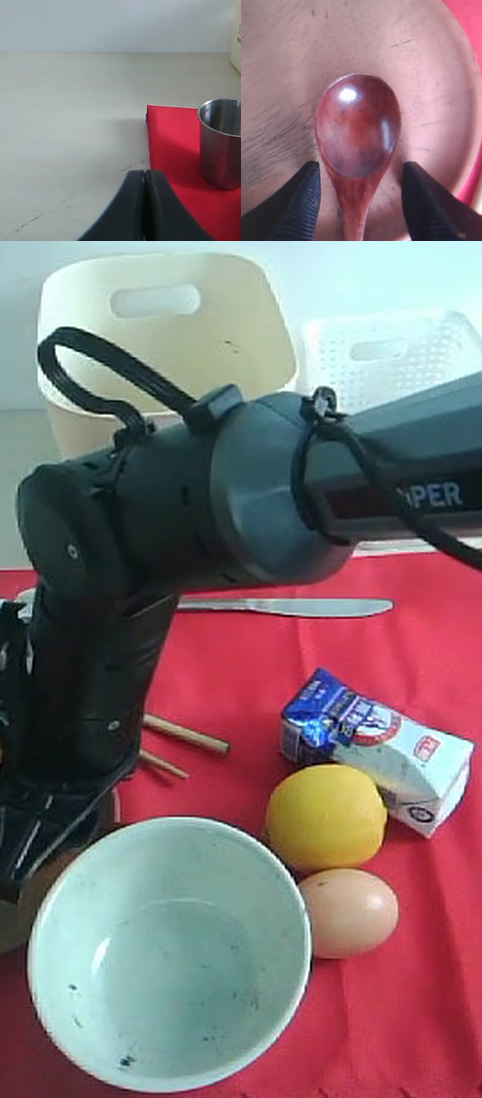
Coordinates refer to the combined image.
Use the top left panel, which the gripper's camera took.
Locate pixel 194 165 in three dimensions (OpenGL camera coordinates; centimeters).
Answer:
(8.7, -5.3, -36.4)

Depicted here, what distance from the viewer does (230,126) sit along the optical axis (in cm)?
35.1

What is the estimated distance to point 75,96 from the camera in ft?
1.703

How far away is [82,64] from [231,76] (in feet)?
0.942

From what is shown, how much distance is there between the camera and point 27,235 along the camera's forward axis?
31.1 cm

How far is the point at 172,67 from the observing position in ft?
1.971

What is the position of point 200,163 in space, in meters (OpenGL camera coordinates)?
(0.091, -0.049, -0.351)

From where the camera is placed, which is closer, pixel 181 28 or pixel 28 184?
pixel 28 184

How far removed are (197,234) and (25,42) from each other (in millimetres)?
649

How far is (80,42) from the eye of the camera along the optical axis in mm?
655

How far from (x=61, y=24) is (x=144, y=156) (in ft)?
1.209

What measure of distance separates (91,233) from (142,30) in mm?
598

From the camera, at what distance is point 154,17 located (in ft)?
2.025

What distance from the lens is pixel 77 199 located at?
1.124 ft

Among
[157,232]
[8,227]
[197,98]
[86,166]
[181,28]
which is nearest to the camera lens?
[157,232]

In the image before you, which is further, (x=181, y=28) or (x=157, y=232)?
(x=181, y=28)

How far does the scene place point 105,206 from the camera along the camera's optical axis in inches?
13.10
